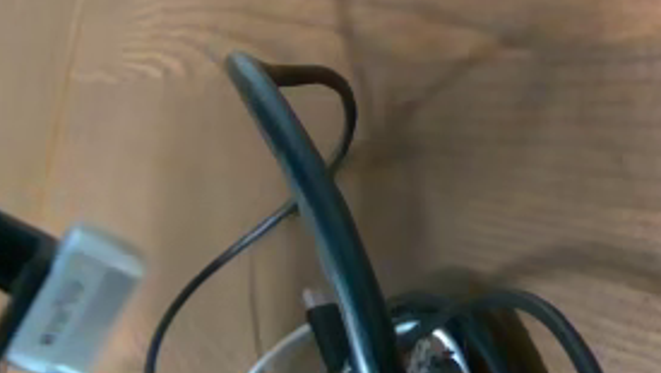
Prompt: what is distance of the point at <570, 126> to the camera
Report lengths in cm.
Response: 20.5 cm

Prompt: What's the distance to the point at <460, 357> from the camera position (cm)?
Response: 22.2 cm

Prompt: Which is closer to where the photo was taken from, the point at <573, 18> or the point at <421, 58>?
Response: the point at <573, 18>

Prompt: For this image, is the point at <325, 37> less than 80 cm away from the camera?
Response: yes

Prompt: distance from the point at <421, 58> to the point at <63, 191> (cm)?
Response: 67.3 cm

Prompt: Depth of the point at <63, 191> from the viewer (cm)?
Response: 86.6 cm

